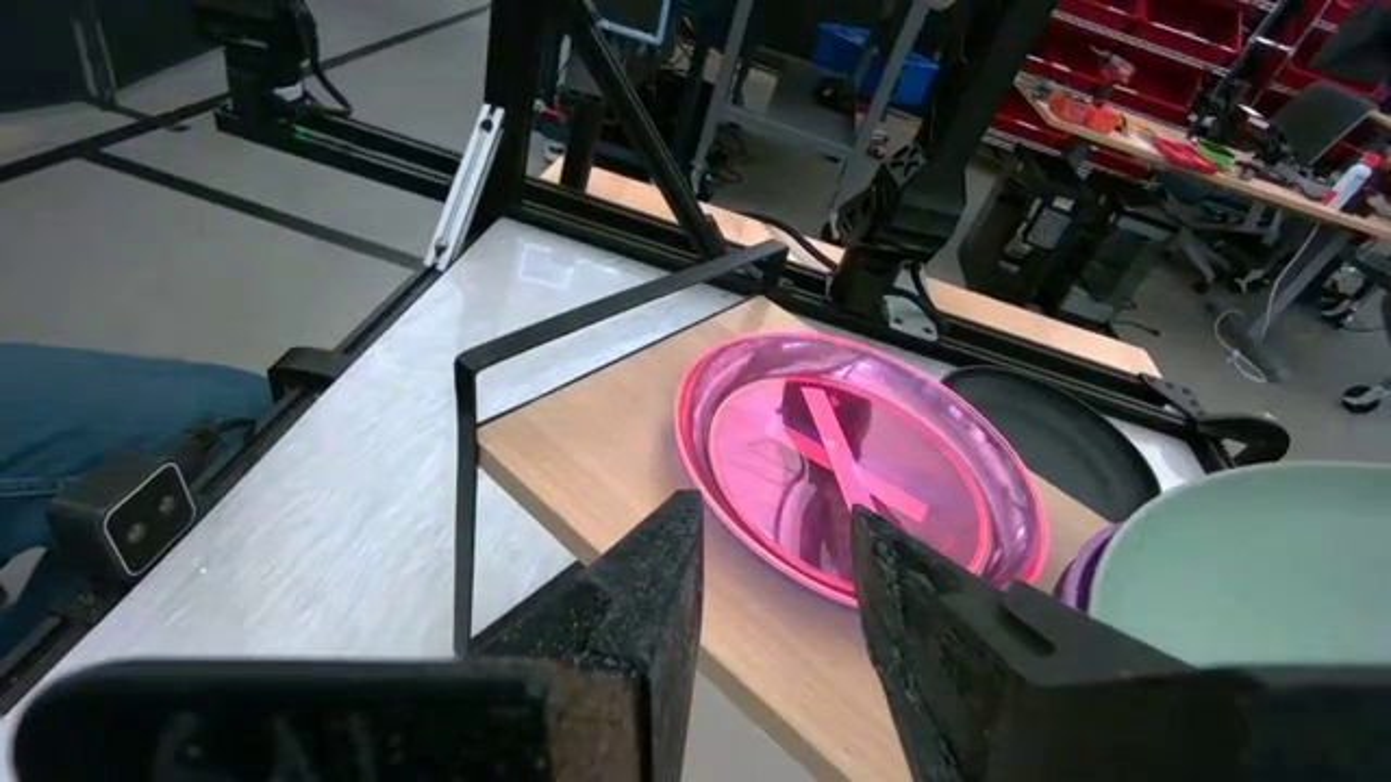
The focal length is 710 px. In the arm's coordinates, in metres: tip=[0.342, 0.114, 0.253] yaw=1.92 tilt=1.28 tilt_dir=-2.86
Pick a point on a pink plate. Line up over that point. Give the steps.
Pink plate: pixel (857, 470)
Where the gripper would land: below the picture
Offset right in the picture: about 0.077 m
Offset up in the picture: about 0.134 m
Picture right, in the arm's axes = (cos(yaw), sin(yaw)) = (cos(1.92), sin(1.92)) = (-0.342, 0.940)
Picture up, in the arm's axes = (-sin(yaw), cos(yaw)) = (-0.940, -0.342)
Move = offset right * picture right + offset up * picture up = 0.077 * (-0.342, 0.940) + 0.134 * (-0.940, -0.342) = (-0.152, 0.027) m
Goal = tip + move = (0.342, 0.114) + (-0.152, 0.027) = (0.190, 0.141) m
Length of the move = sqrt((-0.152)^2 + 0.027^2) = 0.154 m
Lined up before the move (within 0.02 m)? 0.154 >= 0.02, so no
